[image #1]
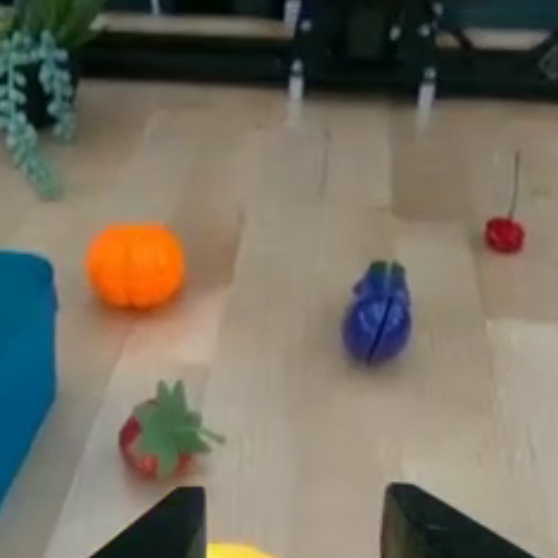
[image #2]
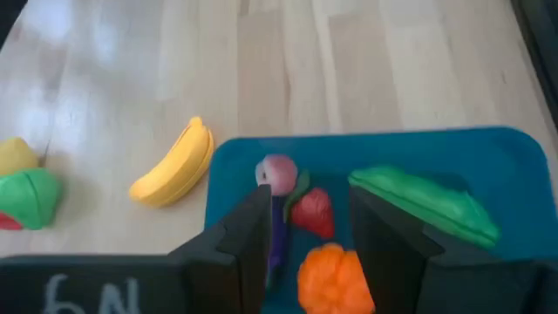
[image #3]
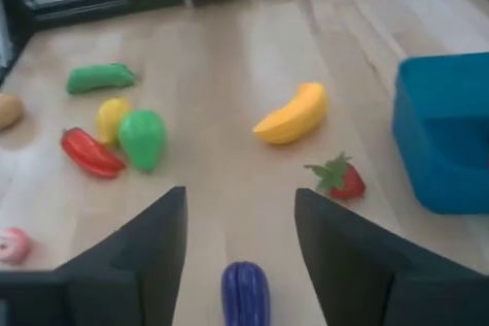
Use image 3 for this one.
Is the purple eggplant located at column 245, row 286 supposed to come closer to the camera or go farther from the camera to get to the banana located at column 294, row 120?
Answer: farther
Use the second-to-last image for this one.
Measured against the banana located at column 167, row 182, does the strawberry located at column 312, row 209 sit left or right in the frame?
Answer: right
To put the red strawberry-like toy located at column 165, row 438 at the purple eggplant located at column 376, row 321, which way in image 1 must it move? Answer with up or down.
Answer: up
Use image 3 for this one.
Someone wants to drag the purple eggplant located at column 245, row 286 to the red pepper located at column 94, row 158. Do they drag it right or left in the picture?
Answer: left
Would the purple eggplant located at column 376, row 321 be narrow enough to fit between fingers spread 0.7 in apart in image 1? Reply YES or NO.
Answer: NO
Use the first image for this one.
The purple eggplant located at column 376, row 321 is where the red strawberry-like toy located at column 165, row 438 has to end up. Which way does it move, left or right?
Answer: right
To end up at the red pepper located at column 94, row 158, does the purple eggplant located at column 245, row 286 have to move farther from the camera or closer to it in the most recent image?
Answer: farther
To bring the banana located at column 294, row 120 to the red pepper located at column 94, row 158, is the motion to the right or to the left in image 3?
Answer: left
